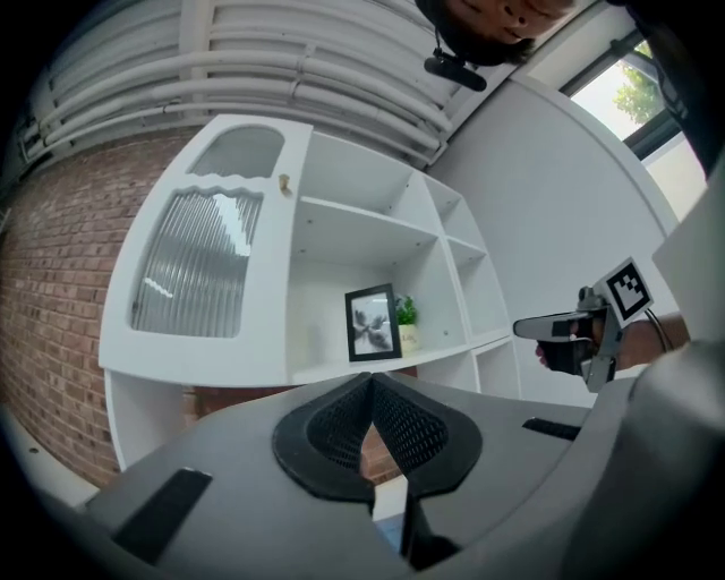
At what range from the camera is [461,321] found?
388 millimetres

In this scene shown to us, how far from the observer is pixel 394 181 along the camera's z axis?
2.008ft

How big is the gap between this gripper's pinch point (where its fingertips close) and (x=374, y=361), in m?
0.215

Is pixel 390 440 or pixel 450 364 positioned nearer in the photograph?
pixel 390 440

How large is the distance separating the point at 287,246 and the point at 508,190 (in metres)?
1.192

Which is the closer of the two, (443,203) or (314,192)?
(314,192)

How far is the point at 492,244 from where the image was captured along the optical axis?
0.876m

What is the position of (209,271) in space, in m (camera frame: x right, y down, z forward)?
(-0.220, -0.023, 0.188)

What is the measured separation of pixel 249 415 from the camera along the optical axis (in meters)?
0.053

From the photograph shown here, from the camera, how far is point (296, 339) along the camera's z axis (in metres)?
0.432

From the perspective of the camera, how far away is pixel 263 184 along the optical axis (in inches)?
10.08

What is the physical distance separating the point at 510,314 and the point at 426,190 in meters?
0.786

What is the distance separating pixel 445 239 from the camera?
47.1 centimetres

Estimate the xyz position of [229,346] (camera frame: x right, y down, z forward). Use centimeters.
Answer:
(-16.6, 7.0, 16.9)

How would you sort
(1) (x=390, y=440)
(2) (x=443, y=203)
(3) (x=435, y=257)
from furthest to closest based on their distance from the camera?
1. (2) (x=443, y=203)
2. (3) (x=435, y=257)
3. (1) (x=390, y=440)

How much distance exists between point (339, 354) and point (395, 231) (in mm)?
373

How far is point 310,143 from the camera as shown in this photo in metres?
0.432

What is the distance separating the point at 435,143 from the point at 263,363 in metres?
1.501

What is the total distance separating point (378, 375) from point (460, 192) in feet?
4.551

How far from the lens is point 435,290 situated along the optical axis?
47.2 cm

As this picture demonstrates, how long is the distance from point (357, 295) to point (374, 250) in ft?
0.605

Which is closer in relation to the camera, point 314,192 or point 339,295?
point 339,295

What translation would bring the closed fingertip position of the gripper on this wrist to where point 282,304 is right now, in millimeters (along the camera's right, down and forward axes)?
(-119, -32, 102)

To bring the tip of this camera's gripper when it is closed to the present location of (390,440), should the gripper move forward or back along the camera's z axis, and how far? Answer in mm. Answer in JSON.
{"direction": "back", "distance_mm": 29}

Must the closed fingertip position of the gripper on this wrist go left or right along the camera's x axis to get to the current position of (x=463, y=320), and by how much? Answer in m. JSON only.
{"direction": "right", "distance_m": 0.232}

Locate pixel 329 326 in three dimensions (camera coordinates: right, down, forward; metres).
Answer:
(-0.110, 0.113, 0.483)

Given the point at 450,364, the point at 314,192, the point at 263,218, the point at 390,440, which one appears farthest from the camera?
the point at 314,192
